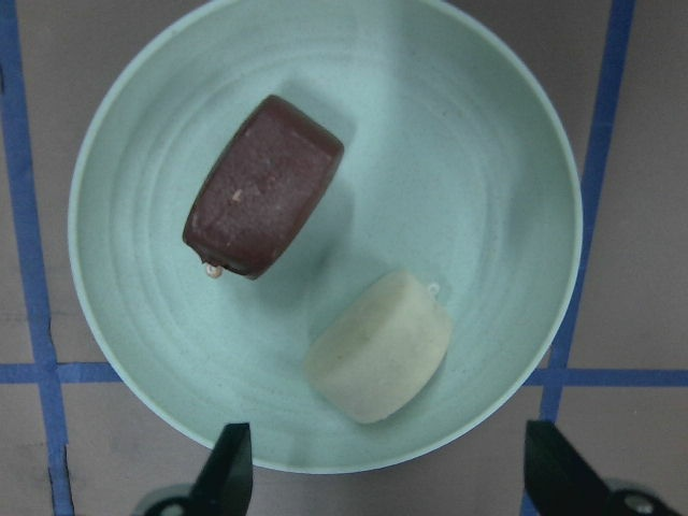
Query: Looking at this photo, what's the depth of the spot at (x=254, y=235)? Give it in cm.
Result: Looks like 17.0 centimeters.
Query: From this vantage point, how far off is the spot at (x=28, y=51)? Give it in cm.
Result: Depth: 18.9 centimeters.
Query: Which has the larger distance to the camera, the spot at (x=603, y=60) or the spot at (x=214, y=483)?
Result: I'd go with the spot at (x=603, y=60).
